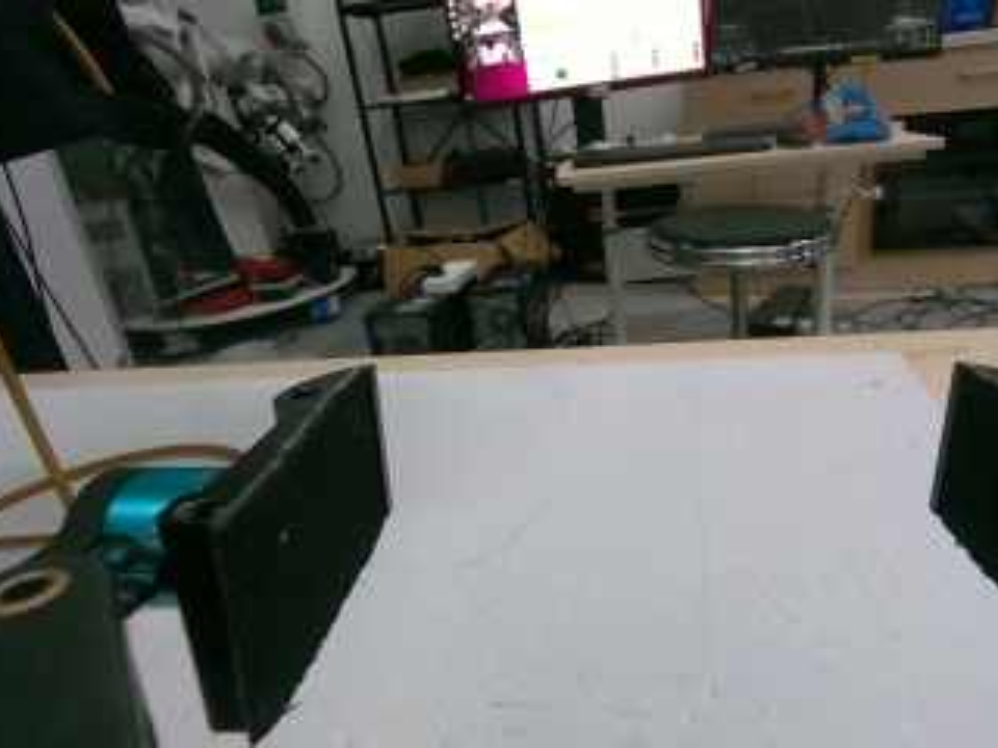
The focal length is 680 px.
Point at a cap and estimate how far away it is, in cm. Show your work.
Position in the image: (852, 119)
Edges: (818, 115), (884, 115)
Size in the image = 884 − 818 = 66 px
Actual size ≈ 13.7 cm
Depth = focal length × actual size ÷ size in the image = 680 × 13.7 ÷ 66 = 141.2 cm
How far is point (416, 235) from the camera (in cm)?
302.3
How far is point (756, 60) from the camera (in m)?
1.682
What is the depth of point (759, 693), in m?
0.196
